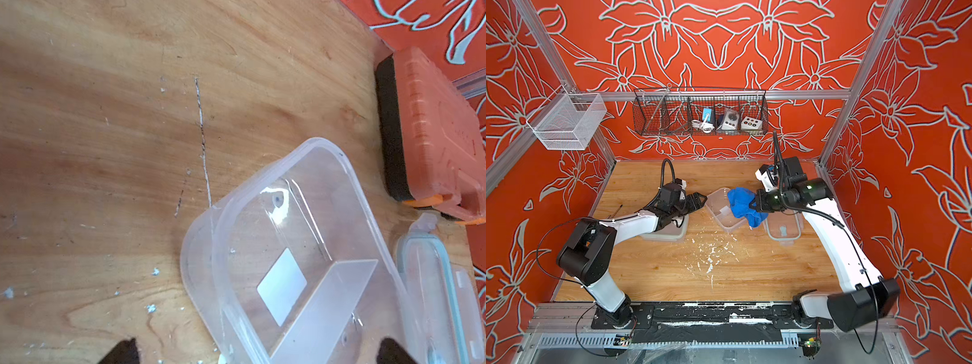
<question>Align with the orange tool case seen at (436, 142): left or right?</question>
<answer>right</answer>
<question>please estimate depth for the orange tool case seen at (436, 142)
I need it in centimetres. Number only.</question>
<answer>36.6</answer>
